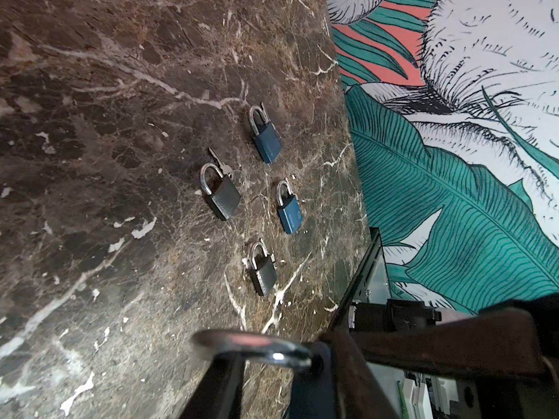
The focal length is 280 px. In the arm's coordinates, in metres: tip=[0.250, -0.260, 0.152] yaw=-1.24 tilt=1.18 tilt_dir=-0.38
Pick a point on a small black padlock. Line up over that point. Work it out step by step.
Small black padlock: at (263, 275)
Going straight down, the gripper lands at: (78, 317)
Offset right in the image ≈ 0.165 m
Offset up in the image ≈ 0.023 m
Image right, in the arm's axes = (cos(yaw), sin(yaw)) = (cos(-1.24), sin(-1.24)) = (0.325, -0.946)
Image up, in the arm's axes = (-sin(yaw), cos(yaw)) = (0.946, 0.325)
Move = offset right * image right + offset up * image up = 0.165 * (0.325, -0.946) + 0.023 * (0.946, 0.325) = (0.075, -0.149) m
Goal = tip + move = (0.250, -0.260) + (0.075, -0.149) = (0.325, -0.409) m
Length of the move = sqrt(0.075^2 + (-0.149)^2) = 0.167 m
Already lined up (within 0.02 m)? 0.167 >= 0.02, so no
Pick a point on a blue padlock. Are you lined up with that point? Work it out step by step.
Blue padlock: at (290, 214)
Going straight down, the gripper lands at: (78, 317)
Offset right in the image ≈ 0.215 m
Offset up in the image ≈ 0.092 m
Image right, in the arm's axes = (cos(yaw), sin(yaw)) = (cos(-1.24), sin(-1.24)) = (0.325, -0.946)
Image up, in the arm's axes = (-sin(yaw), cos(yaw)) = (0.946, 0.325)
Move = offset right * image right + offset up * image up = 0.215 * (0.325, -0.946) + 0.092 * (0.946, 0.325) = (0.157, -0.173) m
Goal = tip + move = (0.250, -0.260) + (0.157, -0.173) = (0.407, -0.433) m
Length of the move = sqrt(0.157^2 + (-0.173)^2) = 0.234 m
Lined up (within 0.02 m)? 0.234 >= 0.02, so no
